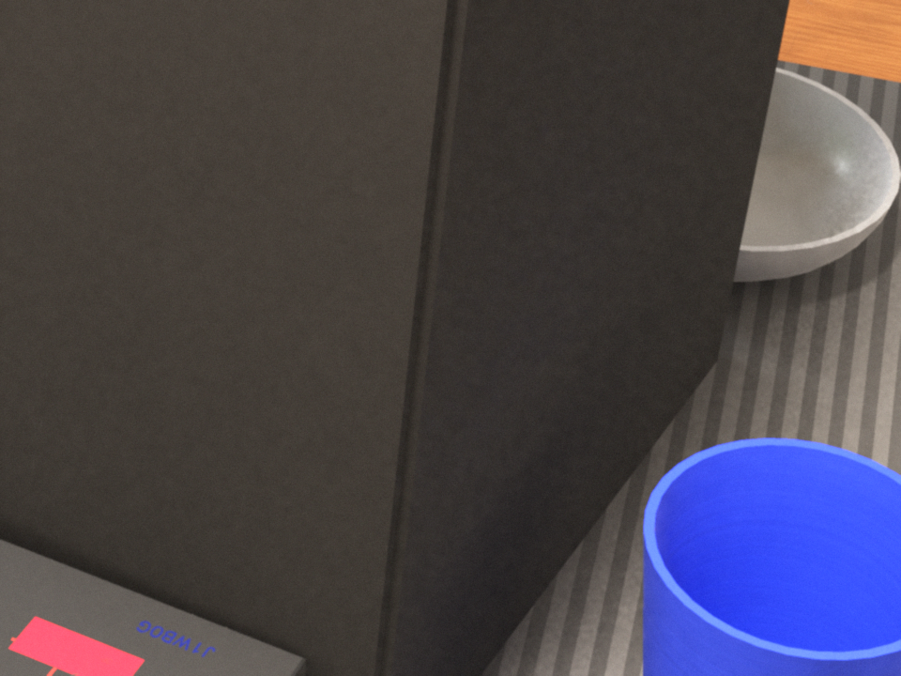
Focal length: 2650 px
Could you figure out which of pixel (x=775, y=93) and pixel (x=333, y=511) is farther away? pixel (x=775, y=93)
Could you figure out which of pixel (x=374, y=558) and pixel (x=816, y=236) is farther away? pixel (x=816, y=236)
What's the depth to pixel (x=690, y=226) in millimetres? around 871 mm
At what distance from the camera does pixel (x=193, y=603) appear in millimetres? around 770 mm
What's the length of the vector from pixel (x=775, y=93) to pixel (x=690, y=226) in millimetres? around 216 mm
Tell me the distance from the viewpoint to pixel (x=722, y=544). (in millimetres) around 796 mm
